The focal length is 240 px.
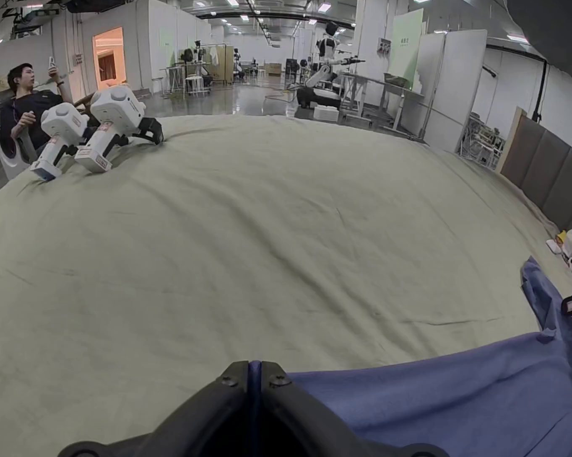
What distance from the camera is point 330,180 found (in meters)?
0.42

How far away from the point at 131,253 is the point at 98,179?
10.69 inches

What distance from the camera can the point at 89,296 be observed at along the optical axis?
0.17 meters

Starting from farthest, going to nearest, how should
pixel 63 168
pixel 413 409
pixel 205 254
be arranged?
1. pixel 63 168
2. pixel 205 254
3. pixel 413 409

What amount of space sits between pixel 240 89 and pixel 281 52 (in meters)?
1.71

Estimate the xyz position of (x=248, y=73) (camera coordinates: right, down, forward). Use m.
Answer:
(-0.913, -4.393, 5.799)

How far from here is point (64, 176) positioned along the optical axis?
38.3 cm

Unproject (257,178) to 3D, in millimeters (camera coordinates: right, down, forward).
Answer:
(-46, -84, 389)

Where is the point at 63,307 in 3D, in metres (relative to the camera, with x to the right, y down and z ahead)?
(-0.219, 0.071, 0.154)

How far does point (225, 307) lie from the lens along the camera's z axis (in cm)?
19.1

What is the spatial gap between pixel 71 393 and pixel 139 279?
12.9 centimetres

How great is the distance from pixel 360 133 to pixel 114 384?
34.39 inches

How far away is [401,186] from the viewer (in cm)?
45.5

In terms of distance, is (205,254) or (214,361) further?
(205,254)

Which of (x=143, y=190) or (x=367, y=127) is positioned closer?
(x=143, y=190)

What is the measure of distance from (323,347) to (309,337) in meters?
0.01

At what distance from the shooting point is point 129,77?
4.54 meters

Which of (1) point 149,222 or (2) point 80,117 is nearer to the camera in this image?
(1) point 149,222

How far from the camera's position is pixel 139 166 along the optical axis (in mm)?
411

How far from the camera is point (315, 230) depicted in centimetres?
29.4

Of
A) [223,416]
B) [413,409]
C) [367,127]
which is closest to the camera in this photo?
[223,416]

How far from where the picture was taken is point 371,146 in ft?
2.14

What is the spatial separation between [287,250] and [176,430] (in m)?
0.22
